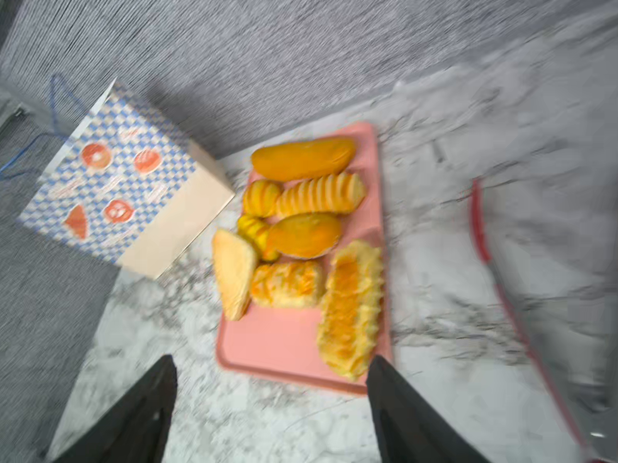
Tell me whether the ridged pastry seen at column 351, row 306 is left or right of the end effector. Right
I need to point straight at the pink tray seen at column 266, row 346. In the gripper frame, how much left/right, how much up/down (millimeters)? 5 millimetres to the left, 236 millimetres down
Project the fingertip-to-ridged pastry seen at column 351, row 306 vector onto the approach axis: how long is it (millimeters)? 159 millimetres
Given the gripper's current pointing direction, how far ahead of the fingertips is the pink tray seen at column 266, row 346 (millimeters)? 202 millimetres
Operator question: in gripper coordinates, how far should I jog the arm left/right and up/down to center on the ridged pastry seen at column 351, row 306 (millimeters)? 92 millimetres to the right, 122 millimetres down
